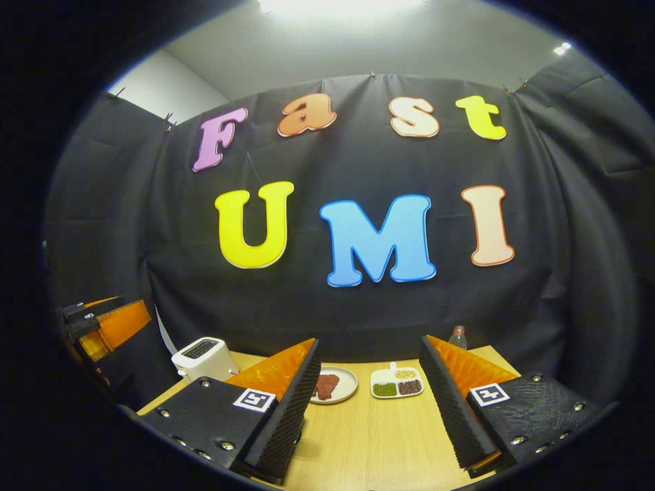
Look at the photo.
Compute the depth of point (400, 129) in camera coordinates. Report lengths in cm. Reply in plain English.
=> Estimated at 65.5 centimeters.
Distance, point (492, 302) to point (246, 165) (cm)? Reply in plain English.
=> About 104.9 centimeters.
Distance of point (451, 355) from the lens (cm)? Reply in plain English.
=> That's 9.9 centimeters.
